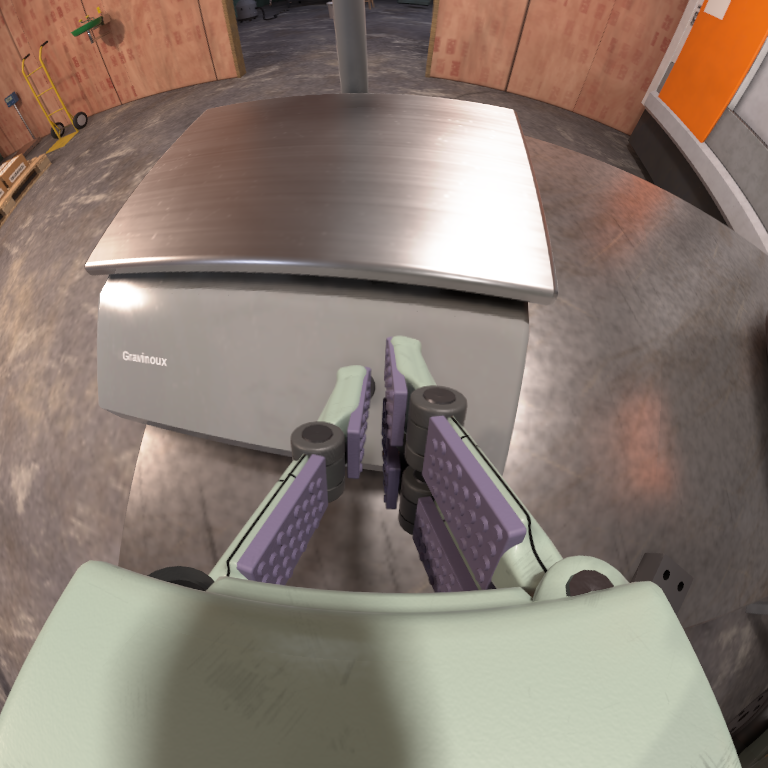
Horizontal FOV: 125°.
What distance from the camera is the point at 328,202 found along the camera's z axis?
0.614ft

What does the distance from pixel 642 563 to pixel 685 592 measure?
0.05 m

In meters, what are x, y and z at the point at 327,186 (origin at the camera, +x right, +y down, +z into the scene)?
(-0.035, -0.122, 0.193)

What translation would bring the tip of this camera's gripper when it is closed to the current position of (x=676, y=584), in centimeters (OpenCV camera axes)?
(23.3, 15.0, 4.7)

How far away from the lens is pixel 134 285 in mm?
196

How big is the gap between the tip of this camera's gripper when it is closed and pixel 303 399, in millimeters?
77

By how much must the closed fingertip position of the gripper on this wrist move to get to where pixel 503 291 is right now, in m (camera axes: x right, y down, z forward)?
(0.064, -0.055, 0.038)

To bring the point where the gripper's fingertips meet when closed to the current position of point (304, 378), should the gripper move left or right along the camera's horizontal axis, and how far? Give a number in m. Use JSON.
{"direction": "left", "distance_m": 0.041}

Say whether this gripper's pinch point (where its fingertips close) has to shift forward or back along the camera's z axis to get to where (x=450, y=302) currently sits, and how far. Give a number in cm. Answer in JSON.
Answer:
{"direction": "forward", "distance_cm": 5.3}

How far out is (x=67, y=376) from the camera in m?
1.04

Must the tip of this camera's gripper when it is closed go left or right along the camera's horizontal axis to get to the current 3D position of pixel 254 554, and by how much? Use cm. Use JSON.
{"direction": "left", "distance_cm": 2.1}

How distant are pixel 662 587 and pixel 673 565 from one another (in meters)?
0.02

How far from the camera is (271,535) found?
0.06 m

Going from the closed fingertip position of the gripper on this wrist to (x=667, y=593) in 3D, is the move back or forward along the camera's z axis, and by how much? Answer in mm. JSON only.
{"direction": "forward", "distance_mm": 45}

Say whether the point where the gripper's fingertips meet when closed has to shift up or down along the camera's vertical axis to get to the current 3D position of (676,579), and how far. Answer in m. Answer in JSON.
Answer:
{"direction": "down", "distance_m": 0.145}

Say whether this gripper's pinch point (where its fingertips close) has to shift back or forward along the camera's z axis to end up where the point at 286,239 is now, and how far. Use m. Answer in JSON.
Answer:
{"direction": "forward", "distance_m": 0.047}

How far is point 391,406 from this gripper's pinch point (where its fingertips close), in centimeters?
3.4

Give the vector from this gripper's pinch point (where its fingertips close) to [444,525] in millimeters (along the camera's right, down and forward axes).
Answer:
(18, 27, -47)

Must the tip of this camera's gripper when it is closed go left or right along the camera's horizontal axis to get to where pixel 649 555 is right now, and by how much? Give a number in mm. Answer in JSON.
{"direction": "right", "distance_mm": 216}

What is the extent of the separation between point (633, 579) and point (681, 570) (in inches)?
1.71
